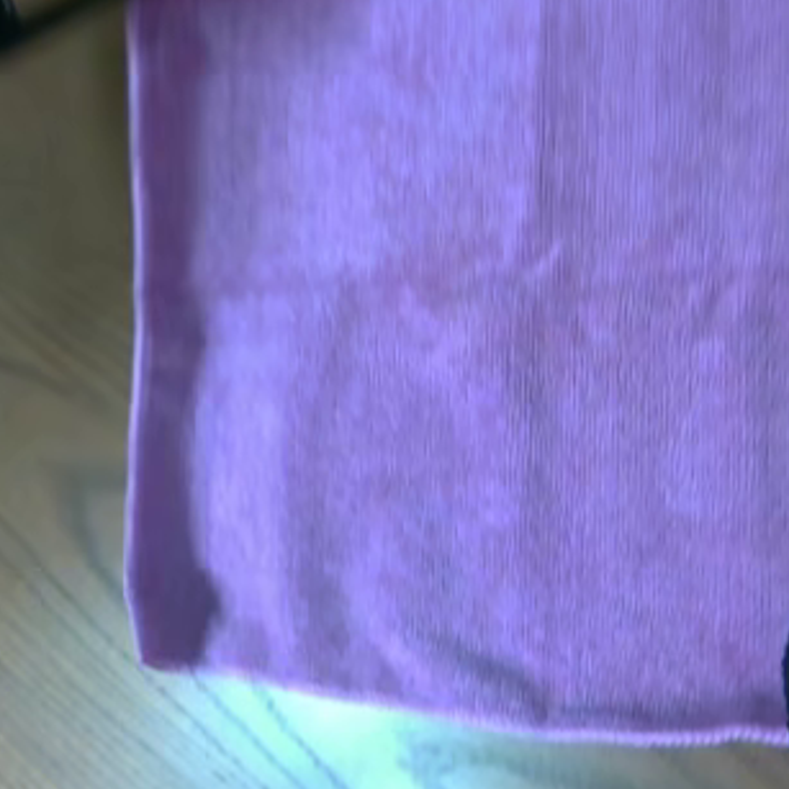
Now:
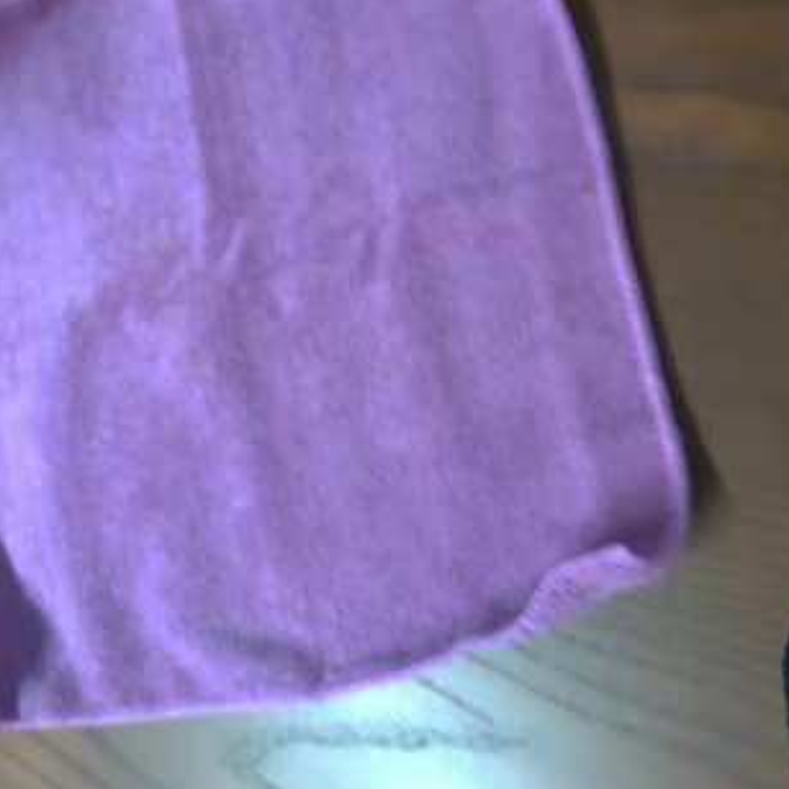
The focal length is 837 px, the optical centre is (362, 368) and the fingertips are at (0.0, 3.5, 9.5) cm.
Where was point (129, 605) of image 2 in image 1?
[339, 584]
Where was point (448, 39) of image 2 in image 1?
out of view
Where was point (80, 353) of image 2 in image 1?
[345, 321]
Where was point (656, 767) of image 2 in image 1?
out of view
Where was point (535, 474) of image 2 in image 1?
out of view
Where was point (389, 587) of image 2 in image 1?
[643, 643]
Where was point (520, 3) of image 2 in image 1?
out of view
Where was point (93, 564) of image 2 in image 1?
[310, 535]
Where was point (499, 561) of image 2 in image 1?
[776, 652]
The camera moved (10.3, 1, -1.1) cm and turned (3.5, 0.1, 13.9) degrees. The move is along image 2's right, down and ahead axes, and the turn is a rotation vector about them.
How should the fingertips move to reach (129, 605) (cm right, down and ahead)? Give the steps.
In image 1: (339, 584)
Lens distortion: small
Without the rotation = (339, 584) rotated by (-3.5, -0.1, -13.9) degrees = (397, 638)
Shift in x = 397 − 129 = 268 px
Pixels from centre = 397 − 362 = 35 px
Depth = (focal length × move right − pixels from centre × move ahead) / shift = (837 × 10.3 − 35 × (-1.1)) / 268 = (8621.1 − (-38.5)) / 268 = 8659.6 / 268 = 32.3 cm
Right of the camera = (x − centre x) × depth / focal length = (129 − 362) × 32.3 / 837 = -9.0 cm
Down from the camera = (y − centre y) × depth / focal length = (605 − 368) × 32.3 / 837 = 9.1 cm
From the fingertips = (right, down, depth) − fingertips = (-9.0, 9.1, 32.3) − (0.0, 3.5, 9.5) = (-9.0, 5.6, 22.8) cm
Between the fingers? no
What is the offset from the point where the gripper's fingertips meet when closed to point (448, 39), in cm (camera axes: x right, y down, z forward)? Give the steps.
In image 1: out of view, so can't triangulate
Depth ≈ 27.5 cm
Right of the camera = (x − centre x) × depth / focal length = (448 − 362) × 27.5 / 837 = 2.8 cm
Down from the camera = (y − centre y) × depth / focal length = (39 − 368) × 27.5 / 837 = -10.8 cm
From the fingertips = (right, down, depth) − fingertips = (2.8, -10.8, 27.5) − (0.0, 3.5, 9.5) = (2.8, -14.3, 18.0) cm
Between the fingers? no
